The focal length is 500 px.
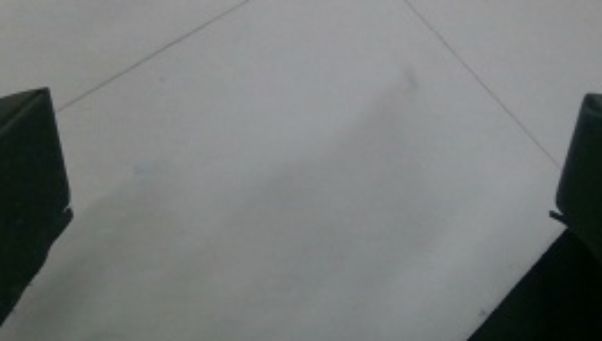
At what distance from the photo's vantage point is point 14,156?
68 mm

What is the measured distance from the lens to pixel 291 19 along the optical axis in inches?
5.54

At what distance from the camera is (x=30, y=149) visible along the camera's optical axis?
0.072 m

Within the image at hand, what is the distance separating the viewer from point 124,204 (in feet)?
0.368

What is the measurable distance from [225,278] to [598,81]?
0.134 meters

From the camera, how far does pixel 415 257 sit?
126 mm

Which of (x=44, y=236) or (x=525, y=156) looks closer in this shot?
(x=44, y=236)

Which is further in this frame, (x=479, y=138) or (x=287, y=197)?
(x=479, y=138)

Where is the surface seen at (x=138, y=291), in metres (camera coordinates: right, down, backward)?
(-0.035, 0.026, -0.107)

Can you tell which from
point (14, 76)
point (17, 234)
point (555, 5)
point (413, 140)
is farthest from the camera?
point (555, 5)

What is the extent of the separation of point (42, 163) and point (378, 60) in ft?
0.320

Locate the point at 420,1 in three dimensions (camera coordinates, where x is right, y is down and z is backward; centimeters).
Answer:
(3.7, -5.3, -15.4)

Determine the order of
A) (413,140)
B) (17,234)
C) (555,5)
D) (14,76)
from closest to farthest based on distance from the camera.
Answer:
(17,234) < (14,76) < (413,140) < (555,5)

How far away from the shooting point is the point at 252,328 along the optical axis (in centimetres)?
11.1

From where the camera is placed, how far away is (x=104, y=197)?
0.112 metres

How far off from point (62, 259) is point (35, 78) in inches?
1.78

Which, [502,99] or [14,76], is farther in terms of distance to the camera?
[502,99]

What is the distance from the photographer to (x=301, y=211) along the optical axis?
12.3cm

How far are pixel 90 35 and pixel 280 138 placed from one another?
56 mm

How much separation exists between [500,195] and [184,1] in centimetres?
10.2

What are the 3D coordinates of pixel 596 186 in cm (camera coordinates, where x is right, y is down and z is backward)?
(4.6, 0.2, -7.9)

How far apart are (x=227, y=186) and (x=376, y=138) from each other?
43 mm

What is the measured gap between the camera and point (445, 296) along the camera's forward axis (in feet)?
0.409
